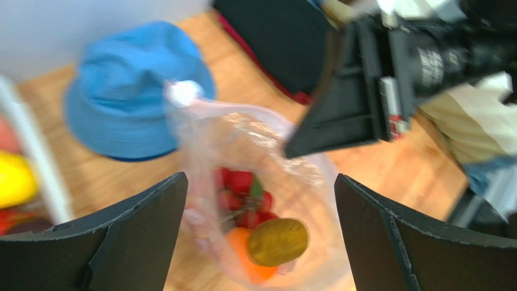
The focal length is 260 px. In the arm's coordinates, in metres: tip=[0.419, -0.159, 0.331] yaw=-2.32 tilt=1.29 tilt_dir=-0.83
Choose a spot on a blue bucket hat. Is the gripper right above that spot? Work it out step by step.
Blue bucket hat: at (136, 91)
Going straight down, the gripper lands at: (209, 232)
Error right in the picture ≈ -0.129 m
Error up in the picture ≈ 0.175 m
Picture right, in the arm's axes = (cos(yaw), sin(yaw)) = (cos(-2.32), sin(-2.32)) = (-0.681, -0.732)
Picture up, in the arm's axes = (-sin(yaw), cos(yaw)) = (0.732, -0.681)
Move = error right × picture right + error up × picture up = -0.129 × (-0.681, -0.732) + 0.175 × (0.732, -0.681) = (0.216, -0.025) m
Target = tip + move = (0.419, -0.159) + (0.216, -0.025) = (0.635, -0.184) m
Distance to move = √(0.216² + (-0.025)²) = 0.217 m
Lined up (within 0.02 m)? 0.217 ≥ 0.02, so no
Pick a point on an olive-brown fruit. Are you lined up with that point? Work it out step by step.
Olive-brown fruit: at (277, 241)
Going straight down, the gripper lands at: (209, 232)
Error right in the picture ≈ 0.055 m
Error up in the picture ≈ -0.024 m
Picture right, in the arm's axes = (cos(yaw), sin(yaw)) = (cos(-2.32), sin(-2.32)) = (-0.681, -0.732)
Picture up, in the arm's axes = (-sin(yaw), cos(yaw)) = (0.732, -0.681)
Move = error right × picture right + error up × picture up = 0.055 × (-0.681, -0.732) + (-0.024) × (0.732, -0.681) = (-0.055, -0.024) m
Target = tip + move = (0.419, -0.159) + (-0.055, -0.024) = (0.364, -0.183) m
Distance to move = √((-0.055)² + (-0.024)²) = 0.060 m
Lined up (within 0.02 m)? 0.060 ≥ 0.02, so no
